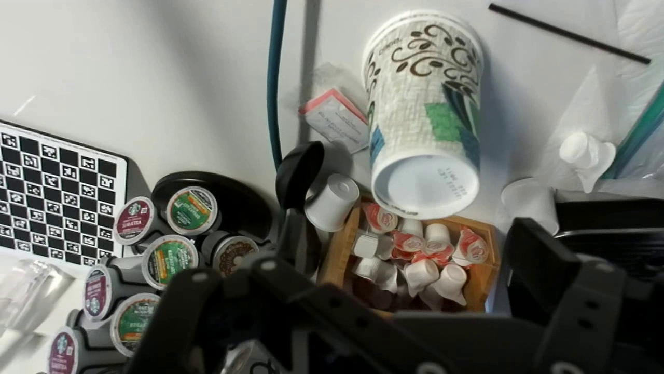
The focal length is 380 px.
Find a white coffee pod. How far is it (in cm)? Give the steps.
Location: (328, 205)
Edges: (317, 227), (345, 175)
Size in pixels = √((345 − 317)² + (227 − 175)²) = 59 px
Actual size ≈ 6.1 cm
Depth = focal length × actual size / size in pixels = 380 × 6.1 / 59 = 39.3 cm
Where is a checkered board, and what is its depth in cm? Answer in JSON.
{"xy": [63, 178], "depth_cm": 43.6}
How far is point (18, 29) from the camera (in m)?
0.319
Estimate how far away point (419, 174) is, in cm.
21.4
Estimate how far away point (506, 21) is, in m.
0.259
